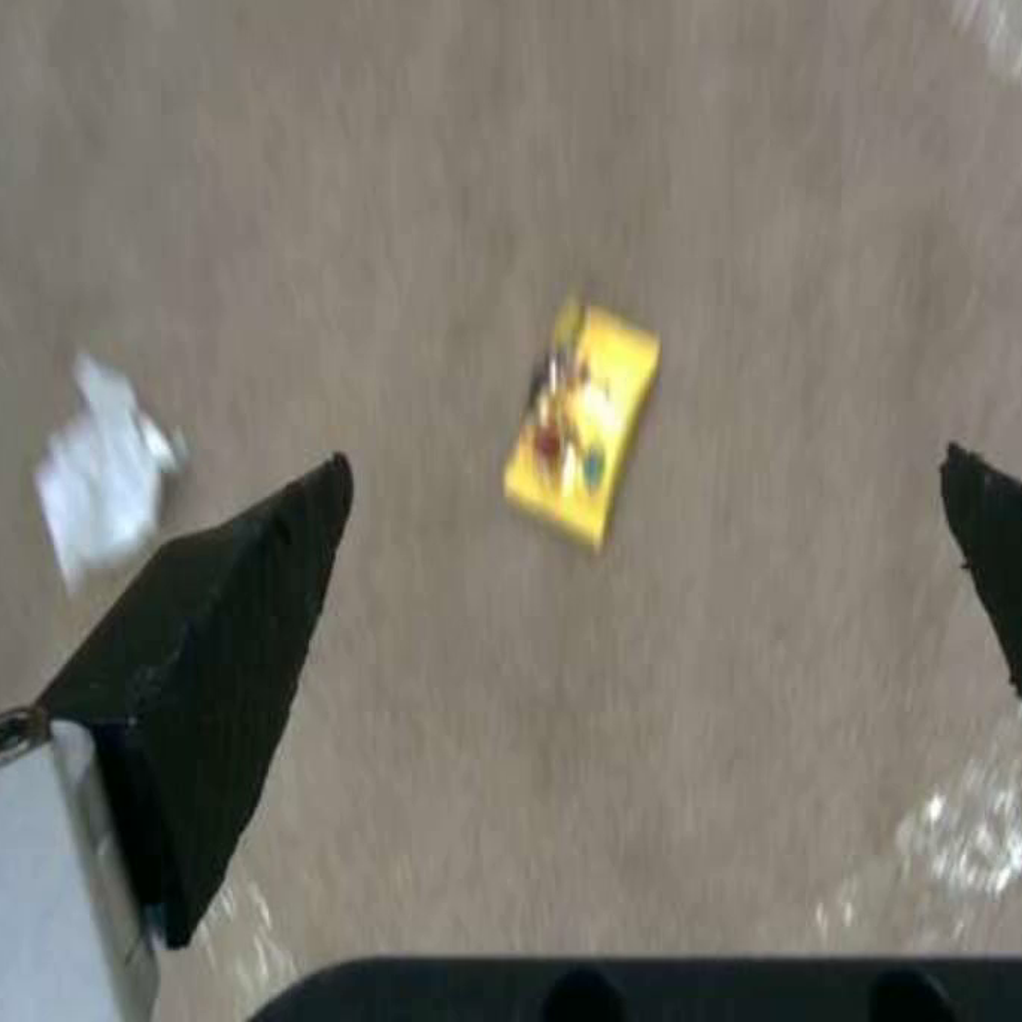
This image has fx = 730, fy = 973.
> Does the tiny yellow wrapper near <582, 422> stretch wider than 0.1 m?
No.
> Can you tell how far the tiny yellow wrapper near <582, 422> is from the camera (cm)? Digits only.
37.7
